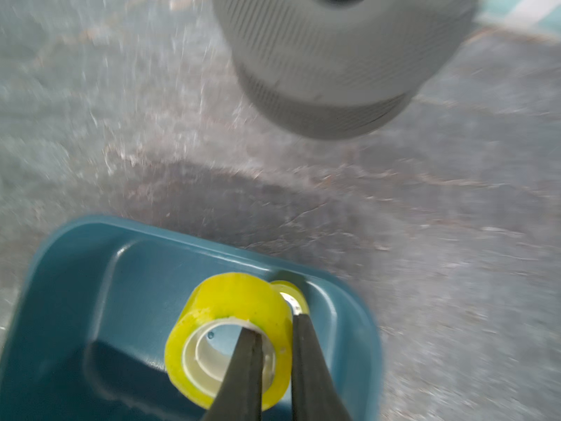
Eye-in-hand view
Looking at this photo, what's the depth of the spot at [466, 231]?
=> Approximately 215 millimetres
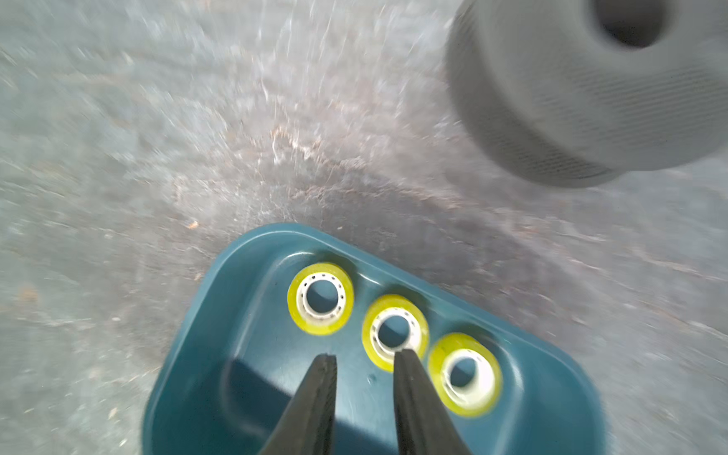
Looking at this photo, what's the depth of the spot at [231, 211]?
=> Approximately 233 millimetres
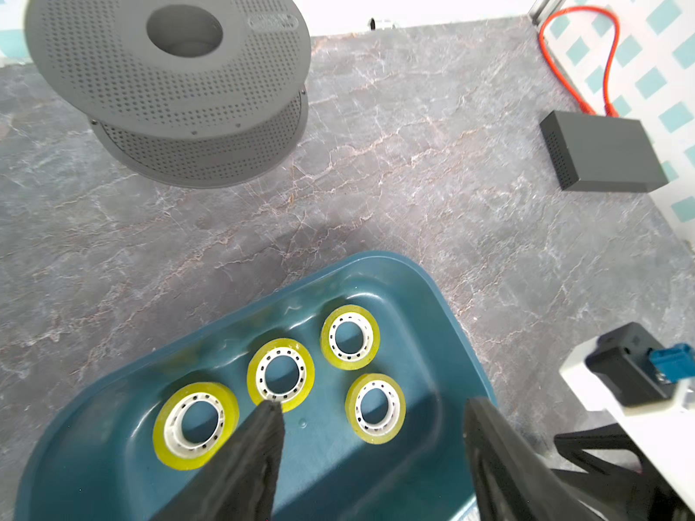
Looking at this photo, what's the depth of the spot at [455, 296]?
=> Approximately 286 millimetres
